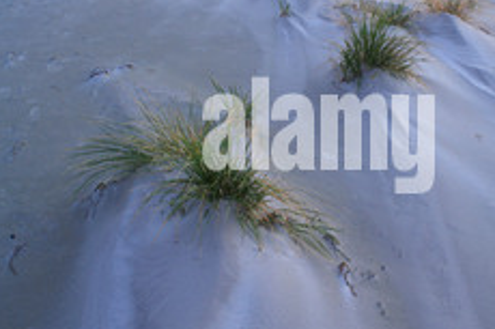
Taking depth into account, the spot at pixel (130,278) and the clump of grass seen at (196,179) are twenty-five centimetres apart.
The 3D distance between the spot at pixel (216,274) and the spot at pixel (220,250) comes to six centimetres.
From the lens, the clump of grass seen at (196,179) is about one hundred twenty-eight centimetres away.
Looking through the camera, the spot at pixel (220,250) is about one hundred eighteen centimetres away.
The spot at pixel (41,216) is at a depth of one hundred forty-three centimetres.
From where the picture was taken, the spot at pixel (216,274) is about one hundred fifteen centimetres away.
